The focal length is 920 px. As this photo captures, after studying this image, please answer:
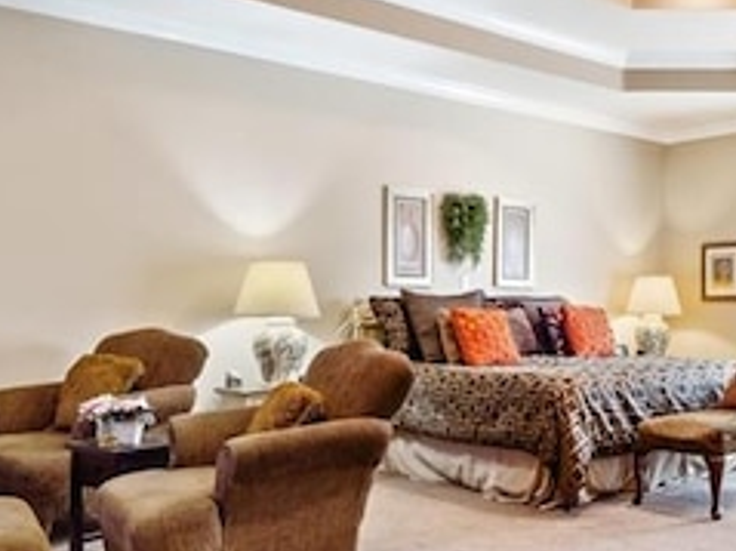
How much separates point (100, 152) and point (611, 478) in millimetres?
3429

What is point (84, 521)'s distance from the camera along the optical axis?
4541 millimetres

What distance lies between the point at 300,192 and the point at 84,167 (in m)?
1.34

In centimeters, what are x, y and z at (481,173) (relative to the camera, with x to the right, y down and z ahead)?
(92, -80, 732)

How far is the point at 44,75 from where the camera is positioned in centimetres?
564

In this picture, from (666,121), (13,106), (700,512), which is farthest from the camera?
(666,121)

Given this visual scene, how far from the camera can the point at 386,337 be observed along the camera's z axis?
629 cm

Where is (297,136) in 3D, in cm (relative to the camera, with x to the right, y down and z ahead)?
(-41, -92, 651)

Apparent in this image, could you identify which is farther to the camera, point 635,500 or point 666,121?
point 666,121

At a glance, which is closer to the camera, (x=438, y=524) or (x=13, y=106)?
(x=438, y=524)

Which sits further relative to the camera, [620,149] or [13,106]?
[620,149]

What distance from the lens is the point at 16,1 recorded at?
554cm

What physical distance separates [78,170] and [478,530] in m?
3.02

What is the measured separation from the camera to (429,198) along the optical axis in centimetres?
702

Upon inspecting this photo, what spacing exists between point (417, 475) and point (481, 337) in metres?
0.97

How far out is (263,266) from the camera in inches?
232

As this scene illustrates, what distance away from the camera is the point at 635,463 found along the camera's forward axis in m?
4.93

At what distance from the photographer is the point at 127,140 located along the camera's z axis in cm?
588

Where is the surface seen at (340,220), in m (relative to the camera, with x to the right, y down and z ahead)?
(-0.14, -0.38, 6.66)

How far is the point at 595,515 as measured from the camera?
4613mm

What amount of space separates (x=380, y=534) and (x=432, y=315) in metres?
2.00

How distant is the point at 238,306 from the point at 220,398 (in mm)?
624

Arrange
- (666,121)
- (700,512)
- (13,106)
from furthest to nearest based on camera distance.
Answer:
(666,121) > (13,106) > (700,512)
